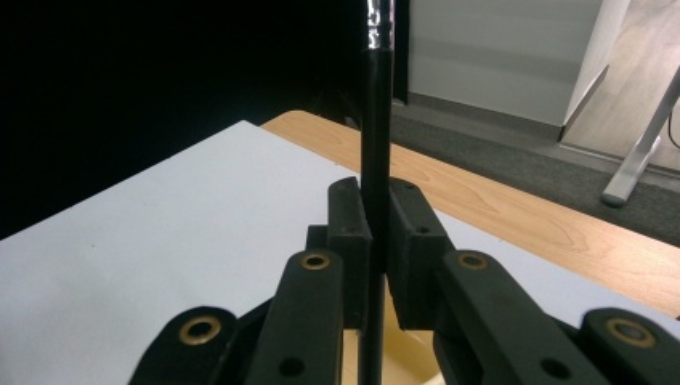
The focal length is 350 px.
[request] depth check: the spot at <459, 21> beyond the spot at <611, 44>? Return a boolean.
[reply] False
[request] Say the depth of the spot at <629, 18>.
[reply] 2.5 metres.
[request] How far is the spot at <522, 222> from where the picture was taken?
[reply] 0.3 metres.
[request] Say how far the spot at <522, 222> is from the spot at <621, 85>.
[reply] 2.0 metres.
